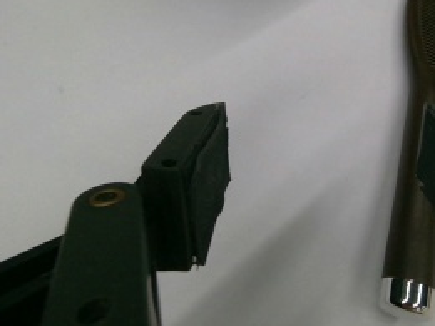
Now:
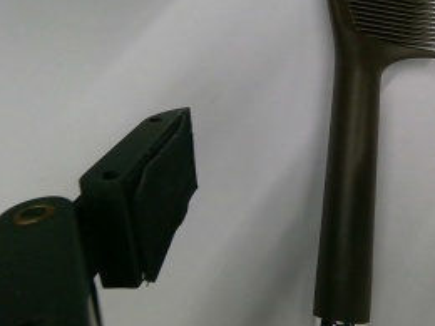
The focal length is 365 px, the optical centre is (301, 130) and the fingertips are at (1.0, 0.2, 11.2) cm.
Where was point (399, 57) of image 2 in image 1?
out of view
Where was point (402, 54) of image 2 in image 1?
out of view
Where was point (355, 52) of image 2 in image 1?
[427, 80]
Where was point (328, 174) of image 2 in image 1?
[401, 170]
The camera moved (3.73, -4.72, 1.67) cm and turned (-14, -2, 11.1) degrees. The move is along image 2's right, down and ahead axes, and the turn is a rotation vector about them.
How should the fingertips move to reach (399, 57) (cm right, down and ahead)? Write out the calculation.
In image 1: out of view, so can't triangulate
Depth by eye ≈ 15.5 cm
Right of the camera = (x - centre x) * depth / focal length = (399 - 301) * 15.5 / 365 = 4.2 cm
Down from the camera = (y - centre y) * depth / focal length = (57 - 130) * 15.5 / 365 = -3.1 cm
Offset = (right, down, depth) - fingertips = (4.2, -3.1, 15.5) - (1.0, 0.2, 11.2) = (3.2, -3.3, 4.3) cm
If I closed now, would that point be between the fingertips? no
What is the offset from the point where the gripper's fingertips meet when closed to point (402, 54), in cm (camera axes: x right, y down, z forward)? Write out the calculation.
In image 1: out of view, so can't triangulate
Depth by eye ≈ 15.6 cm
Right of the camera = (x - centre x) * depth / focal length = (402 - 301) * 15.6 / 365 = 4.3 cm
Down from the camera = (y - centre y) * depth / focal length = (54 - 130) * 15.6 / 365 = -3.2 cm
Offset = (right, down, depth) - fingertips = (4.3, -3.2, 15.6) - (1.0, 0.2, 11.2) = (3.3, -3.4, 4.4) cm
If I closed now, would that point be between the fingertips? no
